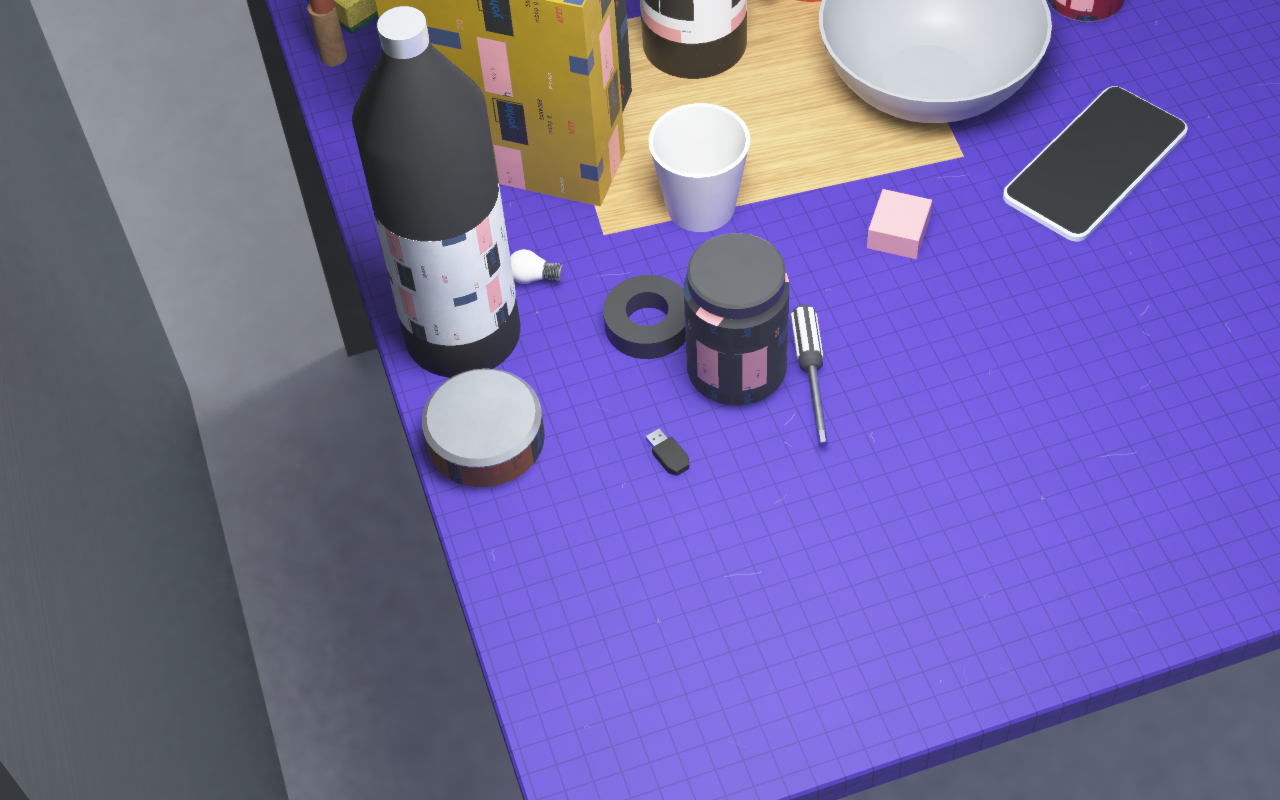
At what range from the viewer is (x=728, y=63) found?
1.555 meters

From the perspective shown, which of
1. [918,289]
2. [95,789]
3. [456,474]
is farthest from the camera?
[918,289]

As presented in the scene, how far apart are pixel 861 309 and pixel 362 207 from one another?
0.404 metres

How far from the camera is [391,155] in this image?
47.20 inches

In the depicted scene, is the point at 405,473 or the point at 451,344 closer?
the point at 451,344

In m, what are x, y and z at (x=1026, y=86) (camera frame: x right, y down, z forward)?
(0.316, -0.256, 1.535)

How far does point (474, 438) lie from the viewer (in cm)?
131.2

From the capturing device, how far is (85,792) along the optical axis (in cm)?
99.6

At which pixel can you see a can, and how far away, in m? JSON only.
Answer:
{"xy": [483, 428], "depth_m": 1.317}

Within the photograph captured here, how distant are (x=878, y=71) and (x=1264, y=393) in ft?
1.365

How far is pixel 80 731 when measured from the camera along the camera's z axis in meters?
1.034

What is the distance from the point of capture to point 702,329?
1297 mm

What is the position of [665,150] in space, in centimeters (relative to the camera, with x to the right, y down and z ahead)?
(2.0, -19.2, 144.6)

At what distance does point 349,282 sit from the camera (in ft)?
8.016

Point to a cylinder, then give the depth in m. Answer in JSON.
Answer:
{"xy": [328, 37], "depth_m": 1.558}

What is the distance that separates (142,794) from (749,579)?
0.418m

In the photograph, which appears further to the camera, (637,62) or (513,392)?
(637,62)

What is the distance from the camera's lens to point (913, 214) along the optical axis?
1.430m

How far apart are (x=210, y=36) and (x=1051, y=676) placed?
209.7cm
